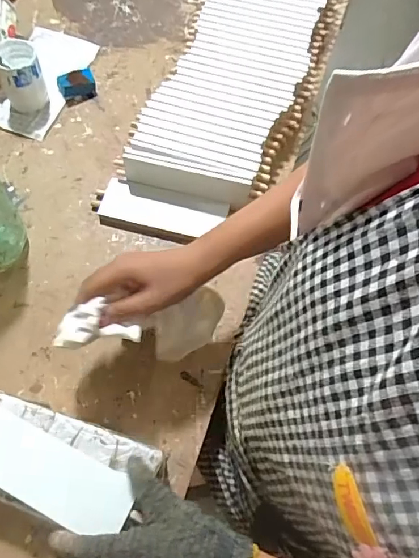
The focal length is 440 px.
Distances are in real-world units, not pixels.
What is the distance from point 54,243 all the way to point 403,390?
514 mm

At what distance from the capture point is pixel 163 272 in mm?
438

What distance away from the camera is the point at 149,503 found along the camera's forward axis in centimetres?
38.4

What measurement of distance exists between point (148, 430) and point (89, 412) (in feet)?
0.244

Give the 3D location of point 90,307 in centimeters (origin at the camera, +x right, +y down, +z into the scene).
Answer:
(-11.9, 2.9, 42.4)

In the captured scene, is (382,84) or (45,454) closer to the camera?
(382,84)

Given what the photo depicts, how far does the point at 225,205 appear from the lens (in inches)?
25.25

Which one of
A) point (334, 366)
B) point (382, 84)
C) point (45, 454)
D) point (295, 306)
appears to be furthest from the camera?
point (45, 454)

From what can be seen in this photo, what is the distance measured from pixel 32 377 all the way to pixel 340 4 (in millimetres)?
839

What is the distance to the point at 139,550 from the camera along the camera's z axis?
1.130 ft

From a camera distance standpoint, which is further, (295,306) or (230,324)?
(230,324)

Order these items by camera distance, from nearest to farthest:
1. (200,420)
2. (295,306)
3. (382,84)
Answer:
(382,84)
(295,306)
(200,420)

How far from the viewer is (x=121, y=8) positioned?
0.865 metres

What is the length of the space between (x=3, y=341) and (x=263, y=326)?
36.5cm

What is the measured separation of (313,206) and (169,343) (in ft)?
0.792

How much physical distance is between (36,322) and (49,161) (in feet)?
0.884

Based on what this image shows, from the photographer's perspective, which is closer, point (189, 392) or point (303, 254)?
point (303, 254)

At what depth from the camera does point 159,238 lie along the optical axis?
622 mm

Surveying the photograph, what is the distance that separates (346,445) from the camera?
0.827 ft

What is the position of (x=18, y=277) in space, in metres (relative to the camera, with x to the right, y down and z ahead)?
(-0.266, 0.000, 0.585)

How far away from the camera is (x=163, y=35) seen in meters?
0.832

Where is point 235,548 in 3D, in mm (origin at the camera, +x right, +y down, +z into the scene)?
(19, 218, 352)

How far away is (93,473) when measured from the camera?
42.6 centimetres
